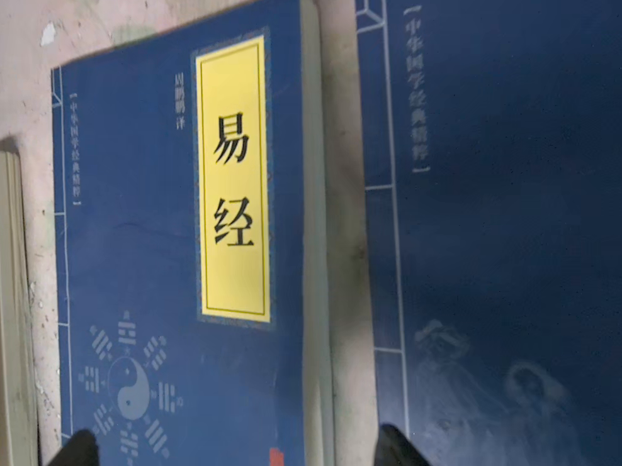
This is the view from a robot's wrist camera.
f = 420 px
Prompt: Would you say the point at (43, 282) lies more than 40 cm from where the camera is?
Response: no

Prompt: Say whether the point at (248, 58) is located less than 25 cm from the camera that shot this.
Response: yes

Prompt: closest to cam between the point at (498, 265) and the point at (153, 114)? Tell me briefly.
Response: the point at (498, 265)

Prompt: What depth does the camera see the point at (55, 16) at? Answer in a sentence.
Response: I'd say 18.9 cm.

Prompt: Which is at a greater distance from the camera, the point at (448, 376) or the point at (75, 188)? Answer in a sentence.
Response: The point at (75, 188) is farther.

